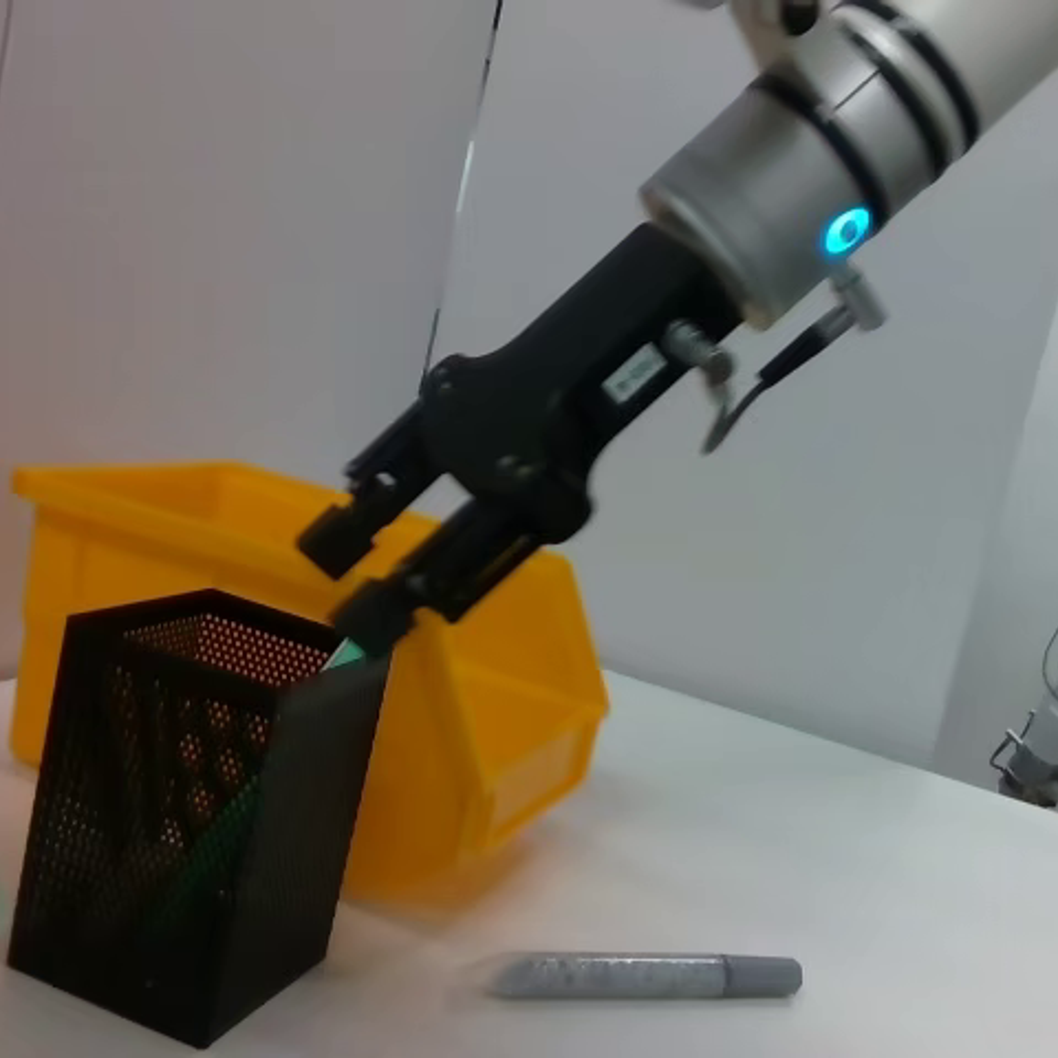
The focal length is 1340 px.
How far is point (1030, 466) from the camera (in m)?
2.442
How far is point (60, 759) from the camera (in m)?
0.390
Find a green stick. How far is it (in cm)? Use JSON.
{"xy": [351, 653], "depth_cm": 41.6}
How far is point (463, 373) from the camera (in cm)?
36.9
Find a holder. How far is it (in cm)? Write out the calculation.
Position in the image: (177, 840)
Endpoints: (38, 782), (348, 850)
Span in pixels = √((348 - 38)² + (850 - 782)²) = 317 px
True span ≈ 9.7 cm
Depth = focal length · true span / span in pixels = 1340 · 9.7 / 317 = 41.0 cm
